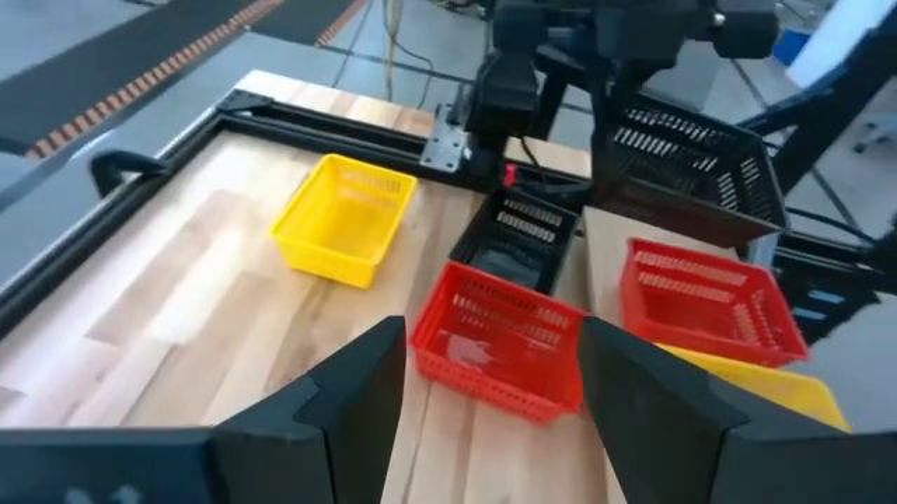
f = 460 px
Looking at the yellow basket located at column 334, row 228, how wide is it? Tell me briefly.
The estimated width of the yellow basket located at column 334, row 228 is 119mm.
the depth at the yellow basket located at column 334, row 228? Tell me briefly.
Along the camera's viewing axis, the yellow basket located at column 334, row 228 is 537mm out.
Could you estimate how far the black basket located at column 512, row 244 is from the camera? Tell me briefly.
The black basket located at column 512, row 244 has a depth from the camera of 574mm.
